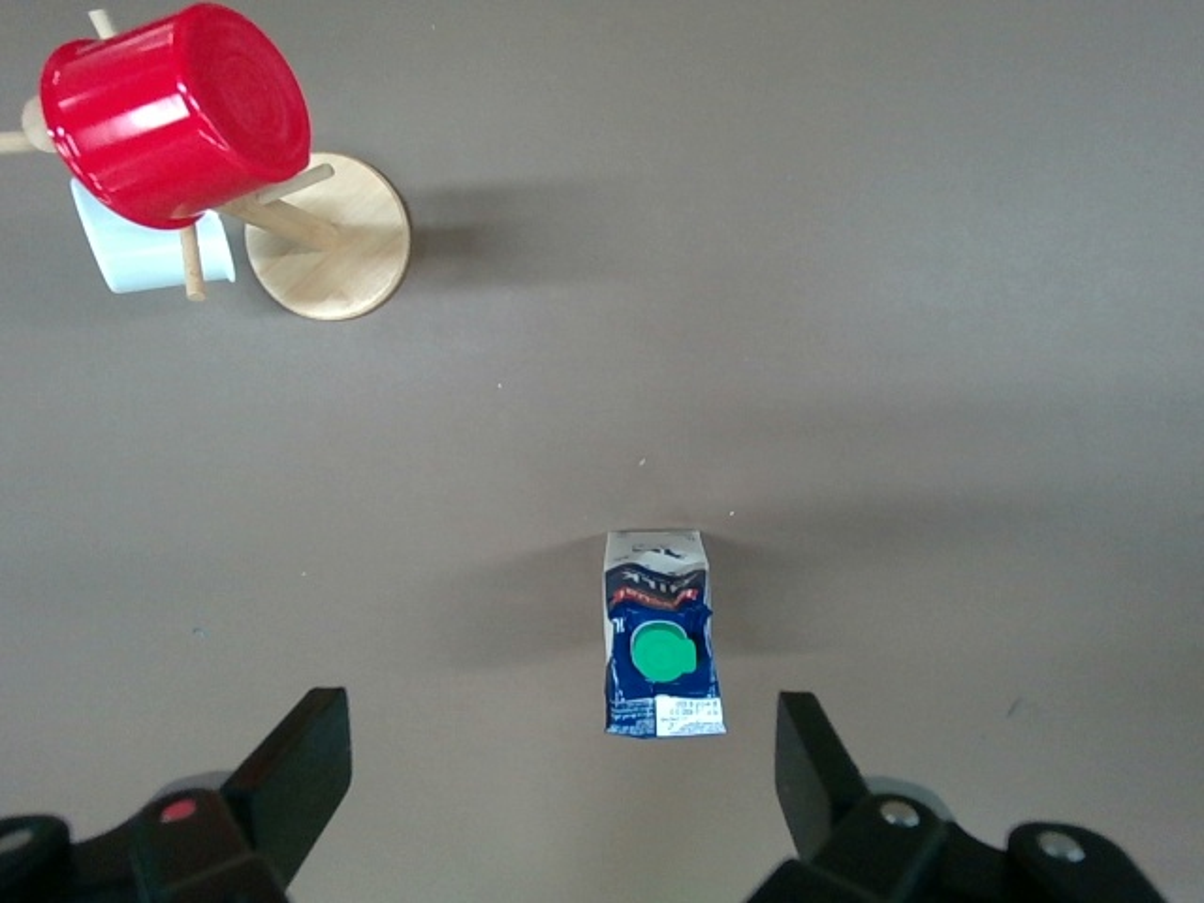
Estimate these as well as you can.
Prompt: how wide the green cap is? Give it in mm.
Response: Approximately 33 mm.

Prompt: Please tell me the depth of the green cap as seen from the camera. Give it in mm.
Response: Approximately 403 mm.

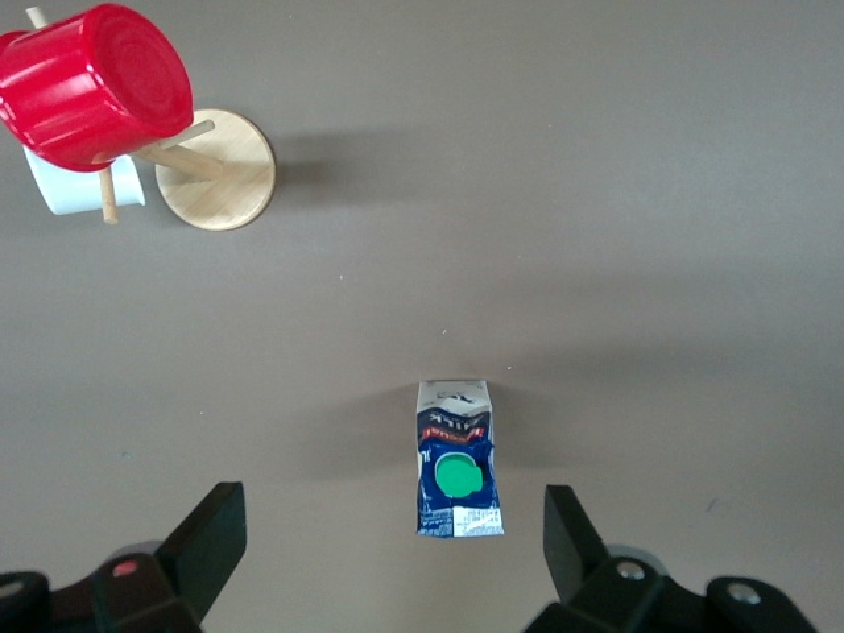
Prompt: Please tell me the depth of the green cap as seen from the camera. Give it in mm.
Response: Approximately 388 mm.

